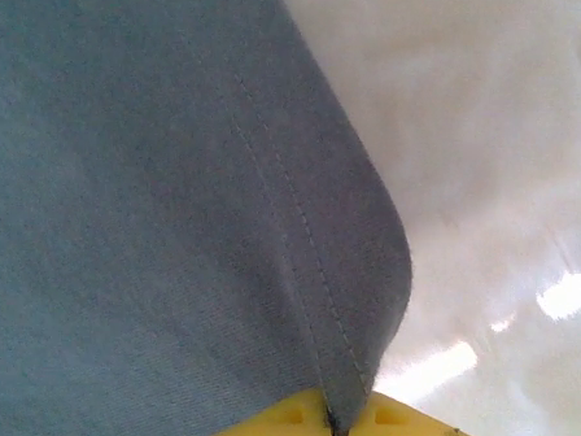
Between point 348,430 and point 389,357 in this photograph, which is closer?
point 348,430

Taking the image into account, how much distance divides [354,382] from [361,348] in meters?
0.01

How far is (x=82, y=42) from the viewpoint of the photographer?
0.396ft

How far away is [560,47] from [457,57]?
0.02 meters

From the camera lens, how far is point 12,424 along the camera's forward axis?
0.494ft

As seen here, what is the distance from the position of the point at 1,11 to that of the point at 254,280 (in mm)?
84

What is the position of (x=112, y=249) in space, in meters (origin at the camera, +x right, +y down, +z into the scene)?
(-0.045, 0.008, 0.133)

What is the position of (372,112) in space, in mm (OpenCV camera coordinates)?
(18, -24, 113)

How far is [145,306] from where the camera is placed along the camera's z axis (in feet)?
0.44

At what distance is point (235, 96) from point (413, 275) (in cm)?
5.9

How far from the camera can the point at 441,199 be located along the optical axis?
116mm

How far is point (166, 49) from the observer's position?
0.389 feet

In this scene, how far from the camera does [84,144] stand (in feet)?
0.42

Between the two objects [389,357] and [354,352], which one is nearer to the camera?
[354,352]

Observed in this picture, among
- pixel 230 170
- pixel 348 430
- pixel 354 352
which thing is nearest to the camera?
pixel 348 430

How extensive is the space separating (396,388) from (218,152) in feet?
0.24

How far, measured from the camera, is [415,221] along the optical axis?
118mm

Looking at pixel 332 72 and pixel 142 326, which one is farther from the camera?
pixel 142 326

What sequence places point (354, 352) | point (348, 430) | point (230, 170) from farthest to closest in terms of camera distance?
point (230, 170), point (354, 352), point (348, 430)

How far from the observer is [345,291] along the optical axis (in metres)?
0.12

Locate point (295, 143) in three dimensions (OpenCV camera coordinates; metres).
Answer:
(0.001, -0.017, 0.119)

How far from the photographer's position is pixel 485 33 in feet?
0.35

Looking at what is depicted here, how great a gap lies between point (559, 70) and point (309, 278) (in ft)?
0.24
